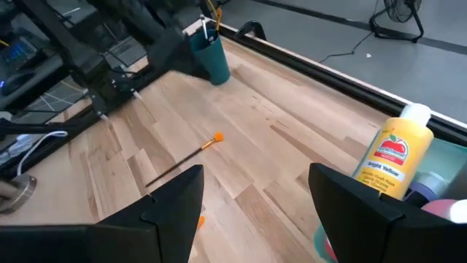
Does the yellow bottle at (387, 169) sit sideways between the dark teal cup and the image's left edge?
no
If this picture were rotated 90 degrees clockwise, which of the dark teal cup or the yellow bottle at (387, 169) would be further left?
the yellow bottle
If I add a logo on one half, which half makes it overlap the yellow bottle at (387, 169), right or left?
right
If the dark teal cup switched sides relative to the gripper, would it end up on the camera's right?
yes
